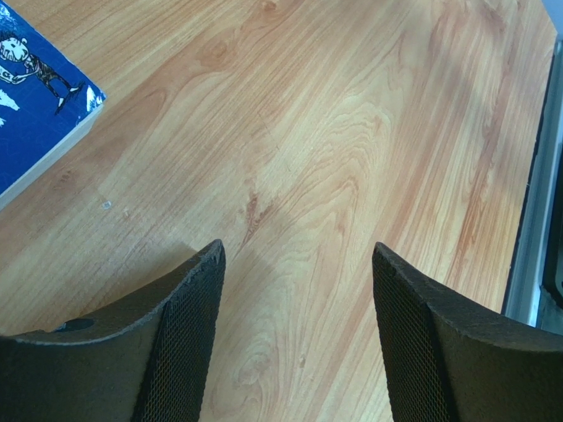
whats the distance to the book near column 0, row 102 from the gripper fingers 10.0 centimeters
